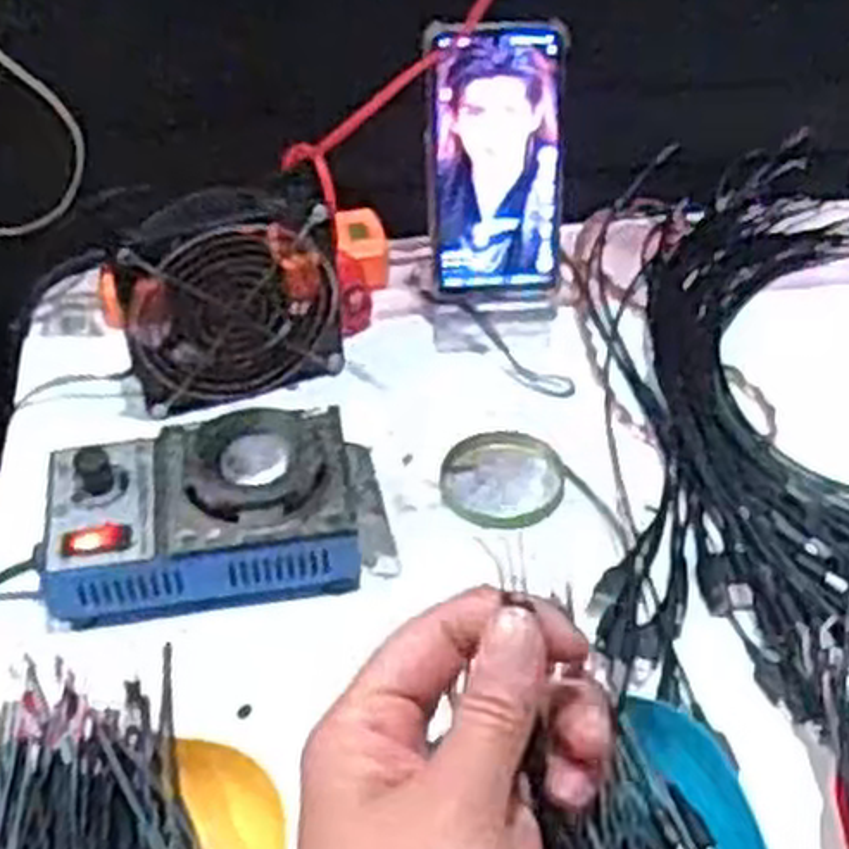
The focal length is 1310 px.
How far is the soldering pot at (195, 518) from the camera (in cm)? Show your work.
Edge pixels: (40, 550), (383, 502)
Physical span parallel to the image plane ≈ 17.2 cm
Span in pixels = √((383 − 40)² + (550 − 502)²) = 346 px
Depth = focal length × physical span ÷ span in pixels = 1310 × 17.2 ÷ 346 = 65.1 cm
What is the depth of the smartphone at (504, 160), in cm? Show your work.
Edge pixels: (493, 23), (493, 299)
Physical span parallel to the image plane ≈ 15.9 cm
Span in pixels = 299 − 23 = 276 px
Depth = focal length × physical span ÷ span in pixels = 1310 × 15.9 ÷ 276 = 75.5 cm
